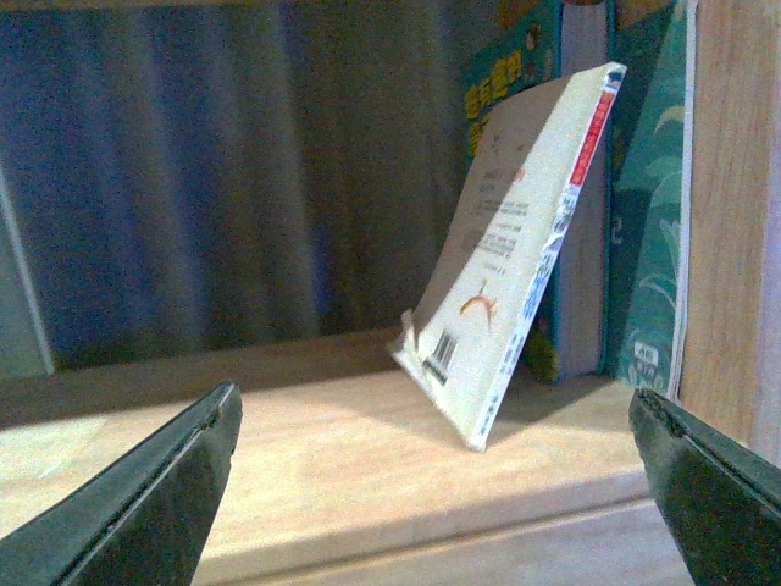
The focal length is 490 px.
Input: If the teal book's image x-coordinate (increasing rightward) were mistakenly reported using the paperback's, would the value be too large or too small?
Output: too small
Input: If an object sitting exactly at the photo's centre swapped places with the yellow-green cover at pixel (513, 84), which way would that object move, left or right?
Output: right
Input: A person stands across from the camera looking straight at it. To that person, is the paperback on the left or right side of the teal book?
Output: right
